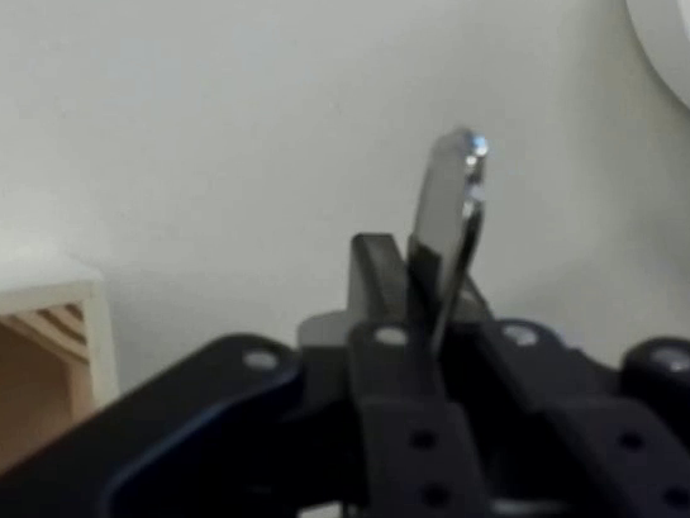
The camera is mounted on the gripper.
So how far away from us is the spot at (599, 84) in this picture? Roughly is fine. Answer: Around 279 mm.
Checking: how far is the metal spoon from my camera right now? Roughly is fine. If it isn't there, say "NOT_FOUND". Answer: Around 142 mm.
The spot at (500, 290) or the spot at (512, 328): which one is nearer the camera? Answer: The spot at (512, 328).
